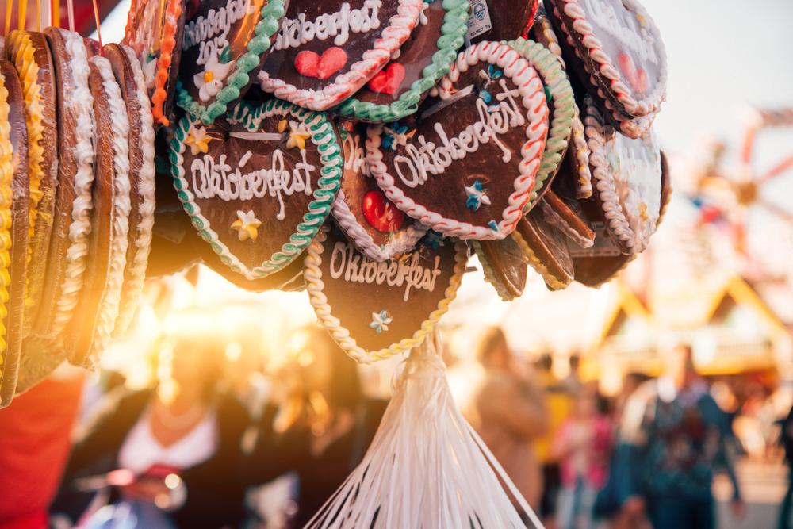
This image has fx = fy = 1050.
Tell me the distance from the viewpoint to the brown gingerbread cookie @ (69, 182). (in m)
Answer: Looks like 0.729m.
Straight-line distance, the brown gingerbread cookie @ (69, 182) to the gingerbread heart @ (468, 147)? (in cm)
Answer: It comes to 29.6cm.
